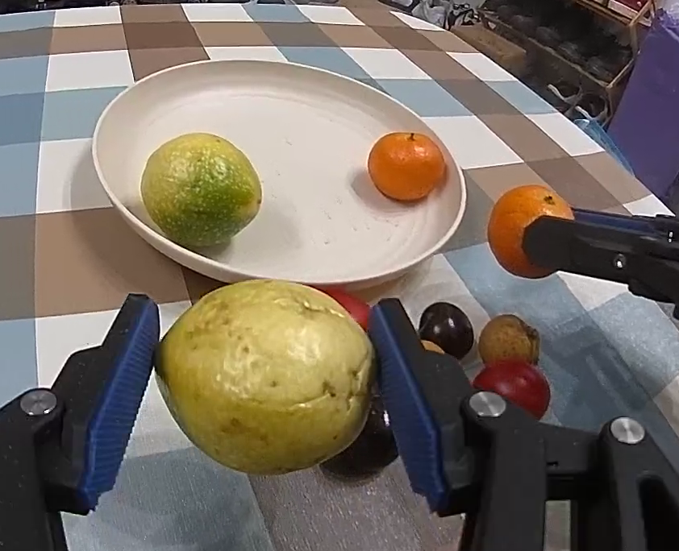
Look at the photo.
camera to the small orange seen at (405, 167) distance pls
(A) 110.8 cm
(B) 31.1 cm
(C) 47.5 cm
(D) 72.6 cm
B
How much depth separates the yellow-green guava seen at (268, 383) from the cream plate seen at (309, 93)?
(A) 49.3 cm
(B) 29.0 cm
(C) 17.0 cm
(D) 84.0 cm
B
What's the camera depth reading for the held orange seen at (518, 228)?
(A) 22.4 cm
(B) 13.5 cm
A
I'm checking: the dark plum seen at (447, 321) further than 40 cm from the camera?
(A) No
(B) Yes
A
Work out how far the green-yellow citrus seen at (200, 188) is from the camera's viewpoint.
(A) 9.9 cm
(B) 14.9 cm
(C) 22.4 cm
C
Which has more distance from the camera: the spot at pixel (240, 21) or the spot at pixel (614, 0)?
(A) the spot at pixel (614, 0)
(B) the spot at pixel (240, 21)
A
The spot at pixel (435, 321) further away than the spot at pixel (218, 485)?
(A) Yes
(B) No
A
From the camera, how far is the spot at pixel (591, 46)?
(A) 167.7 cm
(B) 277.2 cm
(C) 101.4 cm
A
